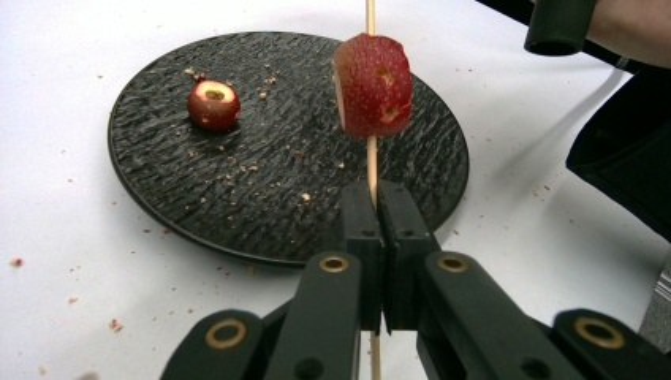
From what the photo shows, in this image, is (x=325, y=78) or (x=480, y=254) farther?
(x=325, y=78)

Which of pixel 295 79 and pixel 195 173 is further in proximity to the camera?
pixel 295 79

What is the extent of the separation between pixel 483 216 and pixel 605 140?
74mm

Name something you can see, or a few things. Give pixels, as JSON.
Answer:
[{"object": "thin wooden skewer", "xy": [372, 162]}]

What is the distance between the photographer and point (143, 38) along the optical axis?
10.84 inches

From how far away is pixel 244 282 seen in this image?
158mm

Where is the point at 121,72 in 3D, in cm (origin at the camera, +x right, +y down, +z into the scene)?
(-15.4, -8.5, 24.4)

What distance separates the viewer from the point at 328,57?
27.3 cm

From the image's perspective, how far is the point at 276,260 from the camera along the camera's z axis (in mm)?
143

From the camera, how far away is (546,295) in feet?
0.594

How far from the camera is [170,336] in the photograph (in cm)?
13.8

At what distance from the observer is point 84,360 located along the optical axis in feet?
0.420

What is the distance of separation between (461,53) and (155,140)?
31.2cm

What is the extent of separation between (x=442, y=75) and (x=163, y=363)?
30.7 centimetres

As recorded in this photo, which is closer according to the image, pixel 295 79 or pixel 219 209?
pixel 219 209

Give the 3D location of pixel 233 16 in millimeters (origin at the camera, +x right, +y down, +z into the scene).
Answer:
(-98, -167, 328)

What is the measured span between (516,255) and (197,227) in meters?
0.171

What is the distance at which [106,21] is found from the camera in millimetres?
284
